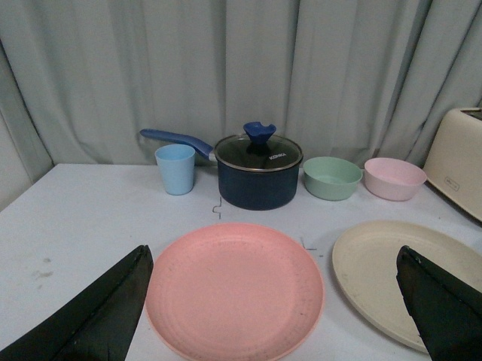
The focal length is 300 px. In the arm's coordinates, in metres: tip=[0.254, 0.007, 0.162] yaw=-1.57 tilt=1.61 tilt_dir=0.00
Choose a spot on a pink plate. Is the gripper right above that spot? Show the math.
Pink plate: at (235, 289)
Spot straight below the gripper: below the image
Error right in the image ≈ -0.006 m
Error up in the image ≈ 0.214 m
Image right, in the arm's axes = (cos(yaw), sin(yaw)) = (cos(-1.57), sin(-1.57)) = (0.001, -1.000)
Image up, in the arm's axes = (-sin(yaw), cos(yaw)) = (1.000, 0.001)
Move = error right × image right + error up × image up = -0.006 × (0.001, -1.000) + 0.214 × (1.000, 0.001) = (0.214, 0.006) m
Target = tip + move = (0.254, 0.007) + (0.214, 0.006) = (0.468, 0.013) m
Distance to move = √(0.214² + 0.006²) = 0.214 m
Lined up (within 0.02 m)? 0.214 ≥ 0.02, so no
